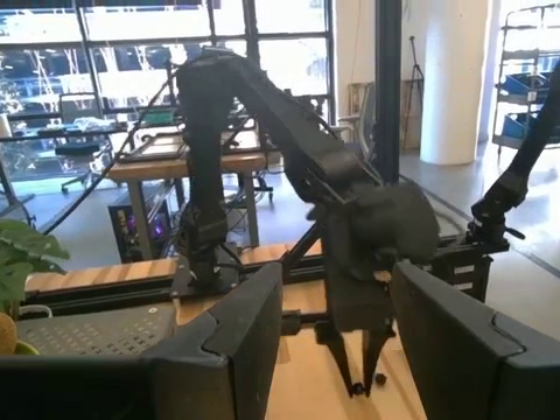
fingertip proximity the green bowl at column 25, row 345 or the perforated grey stand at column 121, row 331 ... the green bowl
